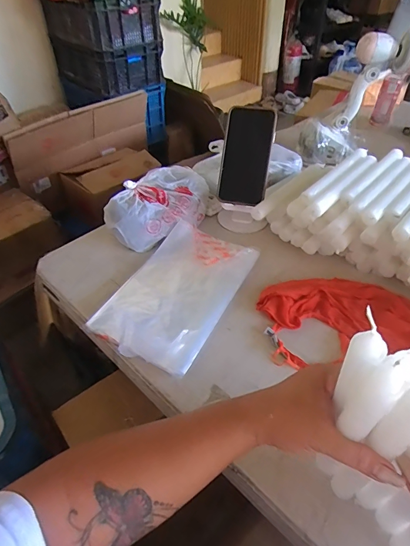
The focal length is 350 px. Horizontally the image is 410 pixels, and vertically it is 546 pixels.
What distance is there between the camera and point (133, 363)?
1.525ft

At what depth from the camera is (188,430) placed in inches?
12.02

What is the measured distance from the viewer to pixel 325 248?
22.98 inches

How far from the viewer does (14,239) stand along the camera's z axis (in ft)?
4.108

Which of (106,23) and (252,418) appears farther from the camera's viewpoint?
(106,23)

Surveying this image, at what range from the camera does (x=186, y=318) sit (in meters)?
0.492

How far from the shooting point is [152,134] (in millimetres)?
2140

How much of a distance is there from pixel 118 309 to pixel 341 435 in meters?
0.319

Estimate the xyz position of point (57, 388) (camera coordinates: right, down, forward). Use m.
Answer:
(-0.482, 0.379, 1.154)

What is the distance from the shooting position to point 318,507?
13.13 inches

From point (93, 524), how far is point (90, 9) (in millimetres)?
2115

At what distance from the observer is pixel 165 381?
1.422 feet

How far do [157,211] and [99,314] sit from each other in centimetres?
21.0

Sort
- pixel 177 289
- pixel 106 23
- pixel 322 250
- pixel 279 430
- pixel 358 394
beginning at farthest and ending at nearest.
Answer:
pixel 106 23 → pixel 322 250 → pixel 177 289 → pixel 279 430 → pixel 358 394

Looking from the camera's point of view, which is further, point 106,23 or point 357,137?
point 106,23

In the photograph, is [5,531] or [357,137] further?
[357,137]

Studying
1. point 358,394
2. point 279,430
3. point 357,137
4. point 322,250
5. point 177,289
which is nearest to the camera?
point 358,394

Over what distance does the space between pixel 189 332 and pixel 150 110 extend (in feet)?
6.250

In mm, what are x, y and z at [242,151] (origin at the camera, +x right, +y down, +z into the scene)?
(65, -212, 616)

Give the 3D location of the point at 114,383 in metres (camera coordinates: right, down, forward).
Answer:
(-0.190, 0.232, 0.741)

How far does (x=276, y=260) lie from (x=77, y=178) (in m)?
1.286

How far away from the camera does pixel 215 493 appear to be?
2.666ft

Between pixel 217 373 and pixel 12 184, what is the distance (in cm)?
172.0
